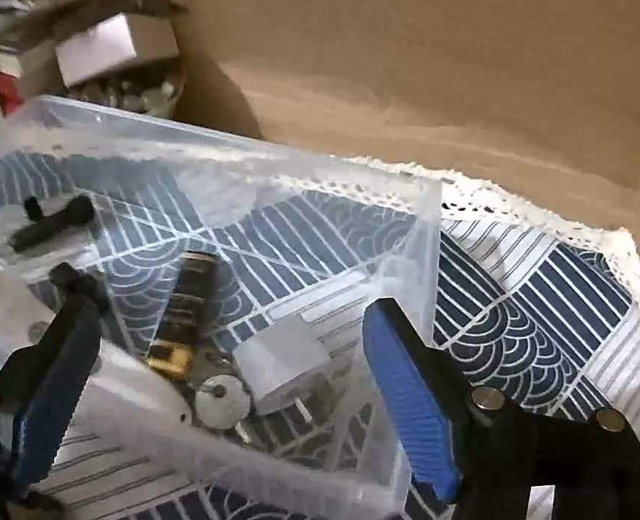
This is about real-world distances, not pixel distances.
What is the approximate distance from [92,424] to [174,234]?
13.7 cm

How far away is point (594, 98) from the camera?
0.289 metres

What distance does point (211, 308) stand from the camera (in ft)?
0.796

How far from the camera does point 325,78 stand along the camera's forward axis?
0.335 meters

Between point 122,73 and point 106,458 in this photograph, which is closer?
point 106,458

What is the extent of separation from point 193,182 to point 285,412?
0.580 feet

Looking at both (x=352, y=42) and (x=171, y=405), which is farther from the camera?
(x=352, y=42)

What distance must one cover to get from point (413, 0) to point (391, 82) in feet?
0.221

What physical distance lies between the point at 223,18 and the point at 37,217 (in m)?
0.207

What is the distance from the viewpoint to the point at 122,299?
0.782 ft

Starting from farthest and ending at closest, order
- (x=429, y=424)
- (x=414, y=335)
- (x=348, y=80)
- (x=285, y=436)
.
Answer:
(x=348, y=80), (x=285, y=436), (x=414, y=335), (x=429, y=424)

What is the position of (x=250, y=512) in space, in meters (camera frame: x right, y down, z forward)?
(-0.025, 0.112, 0.177)

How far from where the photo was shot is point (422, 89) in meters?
0.323

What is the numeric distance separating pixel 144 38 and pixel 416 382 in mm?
306

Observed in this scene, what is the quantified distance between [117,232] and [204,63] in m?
0.170

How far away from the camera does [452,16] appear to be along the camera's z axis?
27.8 centimetres

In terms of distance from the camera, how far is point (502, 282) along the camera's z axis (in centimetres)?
29.1

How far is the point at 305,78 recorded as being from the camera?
338 mm

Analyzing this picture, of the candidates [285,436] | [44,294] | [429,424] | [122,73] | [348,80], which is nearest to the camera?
[429,424]

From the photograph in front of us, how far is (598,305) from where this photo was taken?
269 millimetres

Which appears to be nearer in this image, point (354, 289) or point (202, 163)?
point (354, 289)

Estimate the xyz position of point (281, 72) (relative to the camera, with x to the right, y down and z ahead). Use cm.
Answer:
(-2.8, -14.8, 33.9)

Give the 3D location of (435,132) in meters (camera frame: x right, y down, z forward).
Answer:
(0.095, -0.098, 0.347)
